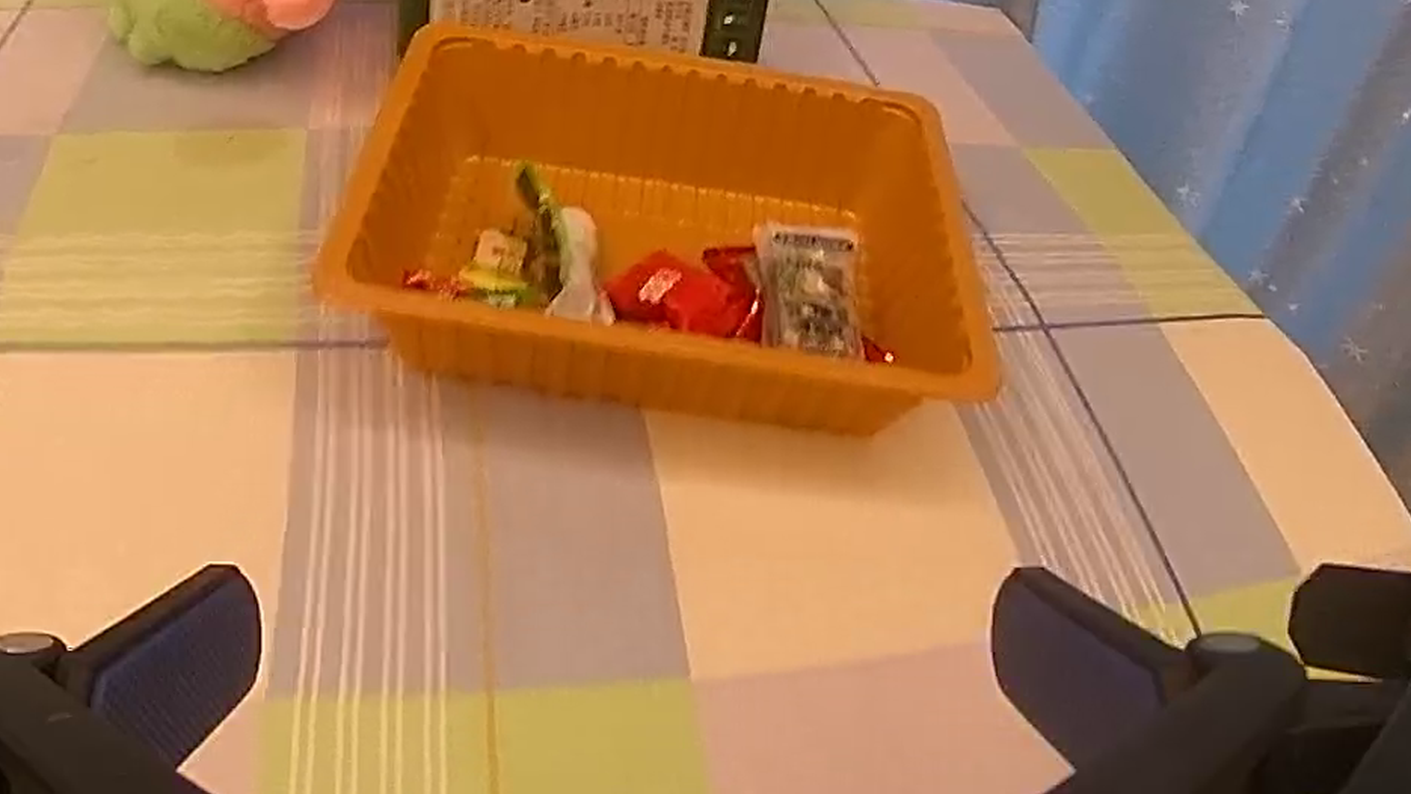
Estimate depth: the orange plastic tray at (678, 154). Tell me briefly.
The camera is separated from the orange plastic tray at (678, 154) by 59.2 cm.
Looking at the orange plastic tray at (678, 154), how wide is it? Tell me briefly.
The orange plastic tray at (678, 154) has a width of 27.4 cm.
